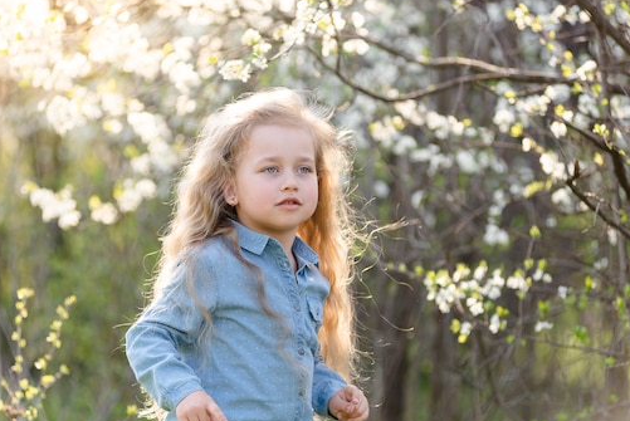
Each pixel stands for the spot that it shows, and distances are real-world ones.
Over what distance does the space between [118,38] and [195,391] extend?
3913 millimetres

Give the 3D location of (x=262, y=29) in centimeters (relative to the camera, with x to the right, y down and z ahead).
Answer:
(-22, -77, 1013)

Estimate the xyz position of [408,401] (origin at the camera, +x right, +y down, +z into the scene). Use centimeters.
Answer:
(51, 105, 1316)

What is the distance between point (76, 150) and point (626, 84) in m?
8.09

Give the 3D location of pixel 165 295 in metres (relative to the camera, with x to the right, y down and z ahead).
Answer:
(-0.32, 0.18, 5.07)

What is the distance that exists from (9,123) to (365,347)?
3.11 m

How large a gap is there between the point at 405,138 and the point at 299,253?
16.4 ft

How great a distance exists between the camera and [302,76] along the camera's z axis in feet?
39.4

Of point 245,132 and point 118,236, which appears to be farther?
point 118,236

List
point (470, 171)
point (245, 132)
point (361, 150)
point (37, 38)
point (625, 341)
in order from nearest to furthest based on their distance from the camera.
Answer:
point (245, 132) < point (625, 341) < point (37, 38) < point (470, 171) < point (361, 150)

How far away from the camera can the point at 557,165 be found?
7.74 meters

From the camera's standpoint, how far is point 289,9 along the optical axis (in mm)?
9709

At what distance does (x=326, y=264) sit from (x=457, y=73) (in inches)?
228

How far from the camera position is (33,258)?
14769 mm

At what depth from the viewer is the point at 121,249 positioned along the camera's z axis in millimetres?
13441

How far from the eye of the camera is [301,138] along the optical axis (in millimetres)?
5470

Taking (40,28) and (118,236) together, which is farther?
(118,236)

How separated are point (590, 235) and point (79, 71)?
2174 millimetres

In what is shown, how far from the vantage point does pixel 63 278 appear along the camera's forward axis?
1537 centimetres

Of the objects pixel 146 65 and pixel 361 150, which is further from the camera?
pixel 361 150

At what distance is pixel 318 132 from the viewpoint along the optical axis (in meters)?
5.73

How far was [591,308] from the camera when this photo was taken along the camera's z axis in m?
9.10

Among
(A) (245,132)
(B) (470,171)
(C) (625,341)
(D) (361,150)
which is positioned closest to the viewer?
(A) (245,132)
